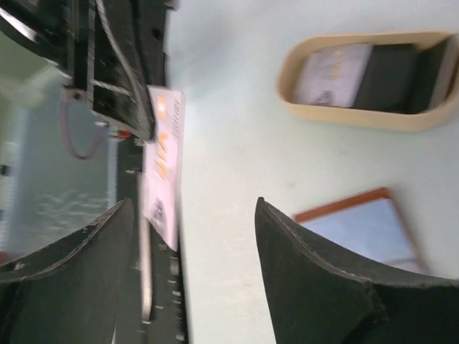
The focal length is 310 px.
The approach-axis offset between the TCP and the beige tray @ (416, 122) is 15 centimetres.
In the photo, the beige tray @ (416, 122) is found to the right of the gripper.
